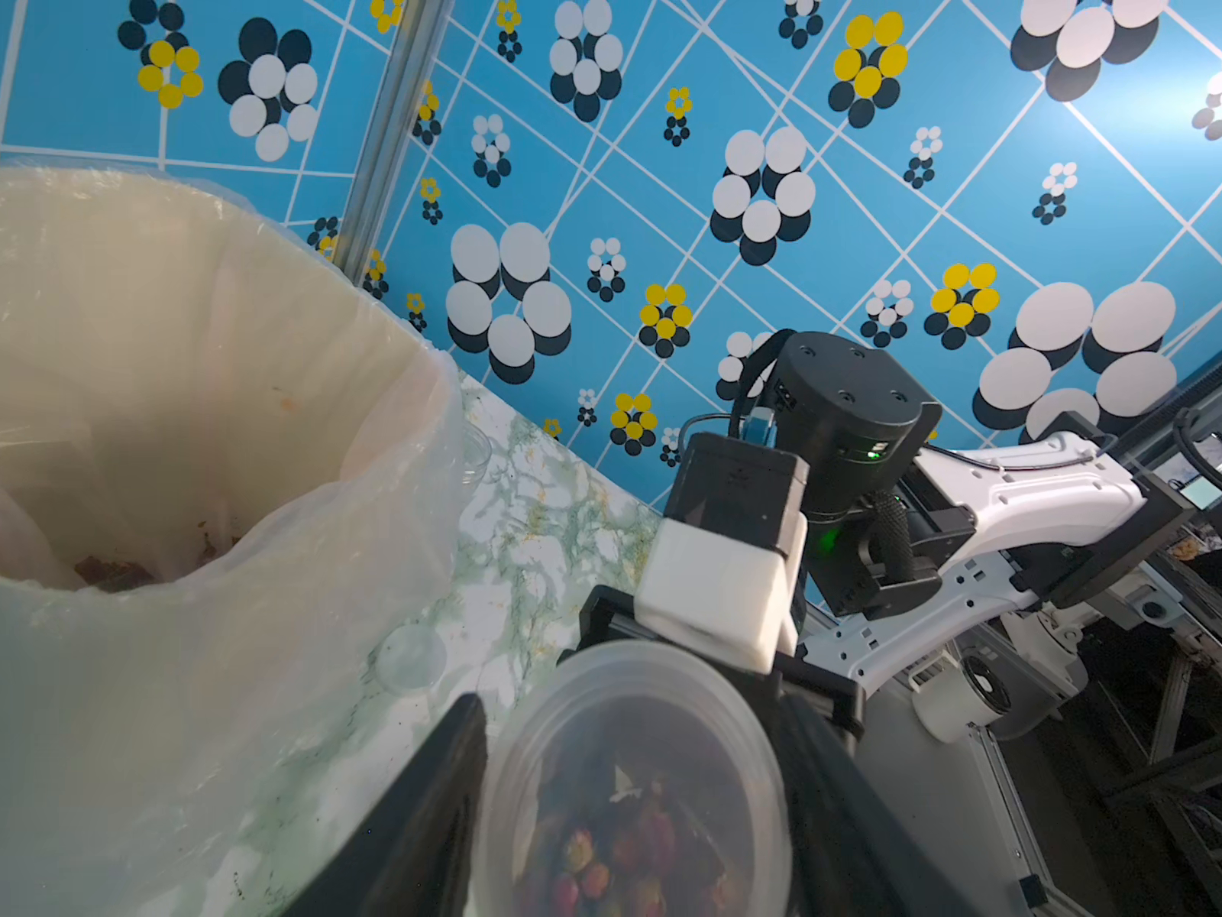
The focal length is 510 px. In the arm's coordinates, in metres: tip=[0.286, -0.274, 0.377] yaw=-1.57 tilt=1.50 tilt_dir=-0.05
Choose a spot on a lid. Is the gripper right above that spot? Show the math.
Lid: pixel (634, 794)
Going straight down, the gripper lands at: (590, 752)
Error right in the image ≈ 0.009 m
Error up in the image ≈ -0.005 m
Image right, in the arm's axes = (cos(yaw), sin(yaw)) = (cos(-1.57), sin(-1.57)) = (0.001, -1.000)
Image up, in the arm's axes = (-sin(yaw), cos(yaw)) = (1.000, 0.001)
Move = error right × image right + error up × image up = 0.009 × (0.001, -1.000) + (-0.005) × (1.000, 0.001) = (-0.005, -0.009) m
Target = tip + move = (0.286, -0.274) + (-0.005, -0.009) = (0.281, -0.283) m
Distance to move = √((-0.005)² + (-0.009)²) = 0.010 m
Lined up (within 0.02 m)? 0.010 < 0.02, so yes
